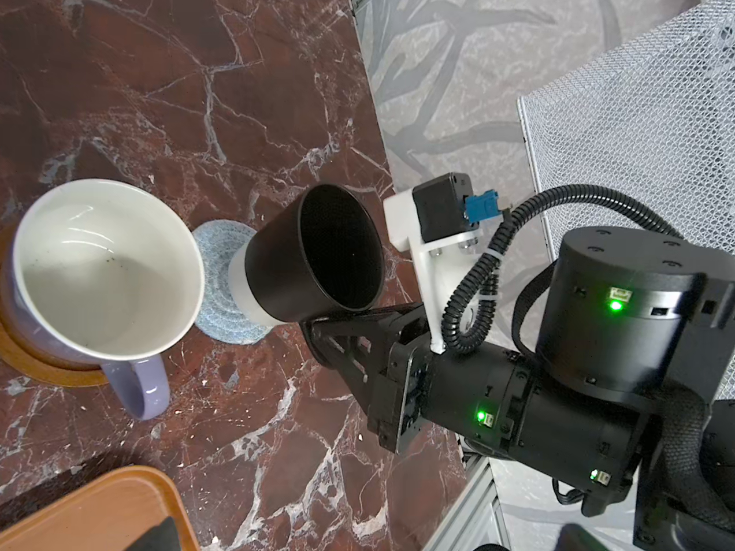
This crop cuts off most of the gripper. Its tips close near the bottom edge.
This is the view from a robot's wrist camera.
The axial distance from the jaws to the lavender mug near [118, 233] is 17 cm.
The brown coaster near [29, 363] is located 25 cm from the end effector's fingertips.
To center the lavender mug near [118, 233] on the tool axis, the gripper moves 15 cm left and 3 cm up.
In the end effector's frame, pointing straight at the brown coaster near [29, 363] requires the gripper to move down.
